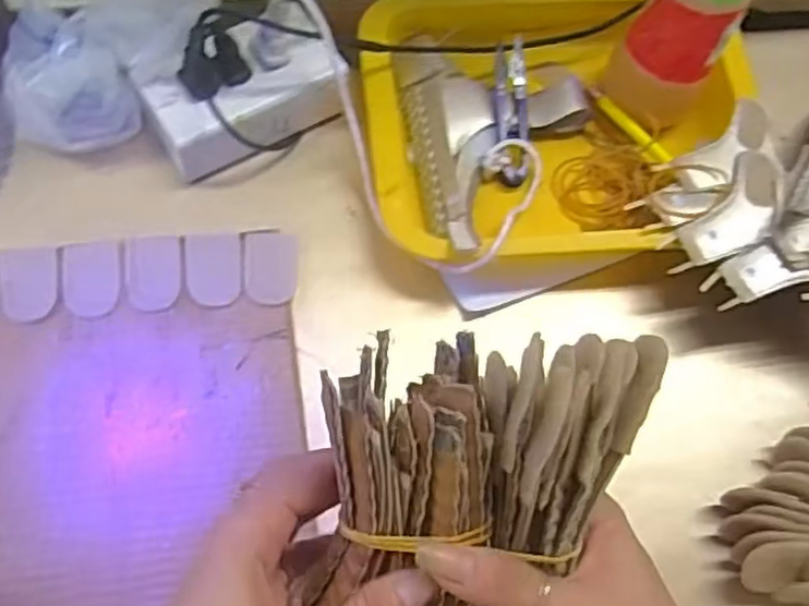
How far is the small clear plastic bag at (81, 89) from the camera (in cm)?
48.4
